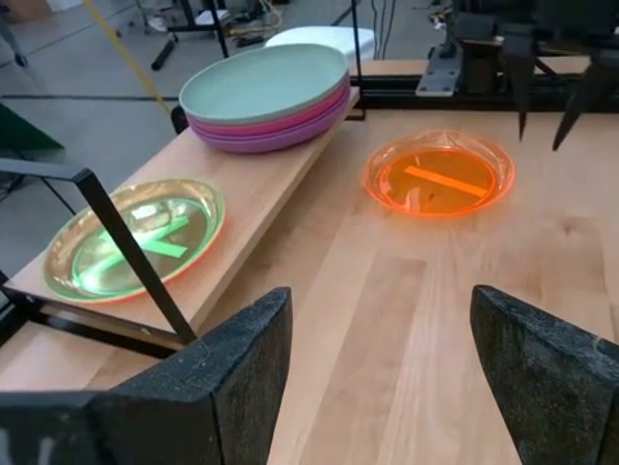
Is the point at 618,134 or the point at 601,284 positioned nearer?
the point at 601,284

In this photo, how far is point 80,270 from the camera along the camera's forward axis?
1.201 feet

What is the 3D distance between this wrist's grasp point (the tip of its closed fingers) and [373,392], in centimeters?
20.3

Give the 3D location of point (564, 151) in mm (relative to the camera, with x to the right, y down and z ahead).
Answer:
(286, -91, 445)

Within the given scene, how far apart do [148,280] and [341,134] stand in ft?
1.216

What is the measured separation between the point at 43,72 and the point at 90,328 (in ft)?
16.374

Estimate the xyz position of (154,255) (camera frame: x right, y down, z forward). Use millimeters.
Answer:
(-131, 19, 367)

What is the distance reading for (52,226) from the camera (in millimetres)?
2170

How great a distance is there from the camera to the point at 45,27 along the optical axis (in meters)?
5.289

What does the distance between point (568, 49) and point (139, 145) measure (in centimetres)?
280.6

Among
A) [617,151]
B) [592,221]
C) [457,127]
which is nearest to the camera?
[592,221]

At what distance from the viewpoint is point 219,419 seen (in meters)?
0.062

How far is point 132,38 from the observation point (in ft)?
16.157

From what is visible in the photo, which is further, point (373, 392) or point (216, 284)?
point (216, 284)

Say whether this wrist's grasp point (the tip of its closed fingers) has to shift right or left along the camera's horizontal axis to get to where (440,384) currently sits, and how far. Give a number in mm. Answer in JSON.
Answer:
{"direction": "right", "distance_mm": 71}

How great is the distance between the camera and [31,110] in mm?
3657

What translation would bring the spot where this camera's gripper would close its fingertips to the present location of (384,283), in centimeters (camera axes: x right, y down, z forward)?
(4.7, 2.4, 25.0)

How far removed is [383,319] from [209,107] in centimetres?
33.4

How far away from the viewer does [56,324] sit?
15.91 inches

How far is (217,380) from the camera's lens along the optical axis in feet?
0.205

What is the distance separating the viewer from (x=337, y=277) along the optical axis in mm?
377

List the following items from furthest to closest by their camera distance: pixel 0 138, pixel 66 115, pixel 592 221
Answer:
1. pixel 66 115
2. pixel 0 138
3. pixel 592 221

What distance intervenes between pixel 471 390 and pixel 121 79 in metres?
4.268

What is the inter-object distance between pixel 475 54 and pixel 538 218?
259 mm

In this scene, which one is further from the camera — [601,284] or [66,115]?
[66,115]

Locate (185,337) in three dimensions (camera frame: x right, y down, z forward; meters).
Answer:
(-0.088, 0.076, 0.307)

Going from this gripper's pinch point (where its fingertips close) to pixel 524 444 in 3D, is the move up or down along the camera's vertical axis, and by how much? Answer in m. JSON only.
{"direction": "down", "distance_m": 0.021}
